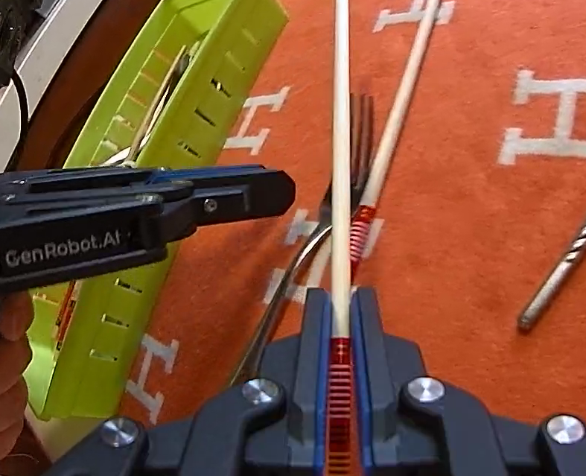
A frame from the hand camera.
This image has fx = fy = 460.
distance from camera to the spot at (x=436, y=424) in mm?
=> 75 millimetres.
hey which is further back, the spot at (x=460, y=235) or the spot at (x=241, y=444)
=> The spot at (x=460, y=235).
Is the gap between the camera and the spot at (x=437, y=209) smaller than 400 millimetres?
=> Yep.
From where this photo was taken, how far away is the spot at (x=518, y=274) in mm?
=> 137 millimetres.
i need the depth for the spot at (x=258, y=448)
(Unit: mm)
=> 75 millimetres.
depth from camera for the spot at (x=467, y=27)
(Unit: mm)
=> 186 millimetres.
